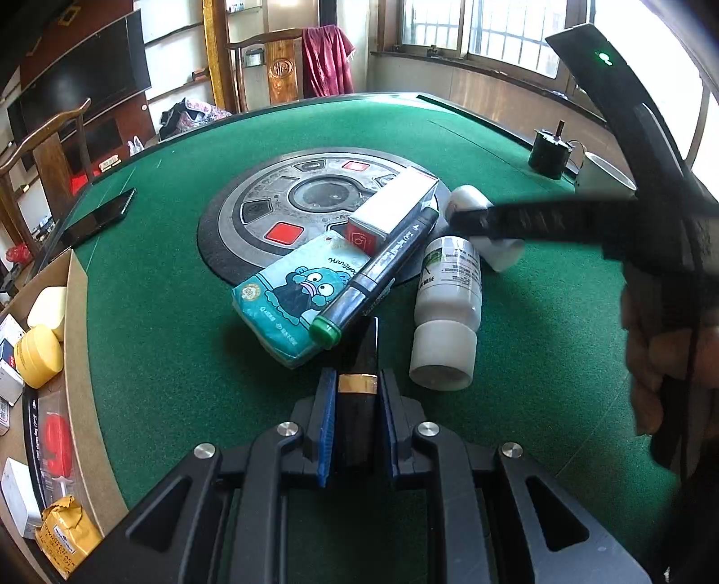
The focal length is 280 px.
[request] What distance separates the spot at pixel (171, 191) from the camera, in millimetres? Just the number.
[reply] 253
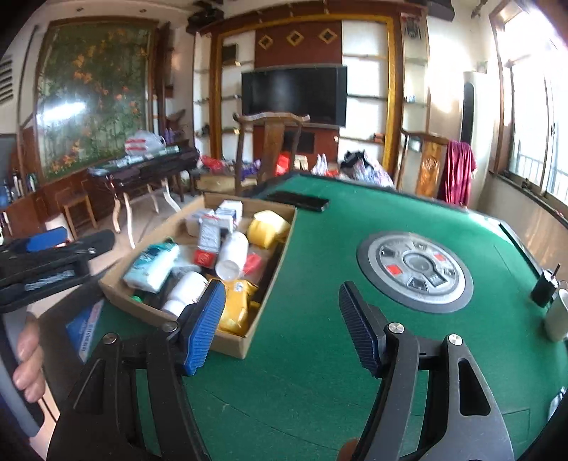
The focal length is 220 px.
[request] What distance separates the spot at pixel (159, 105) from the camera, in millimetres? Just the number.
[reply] 2546
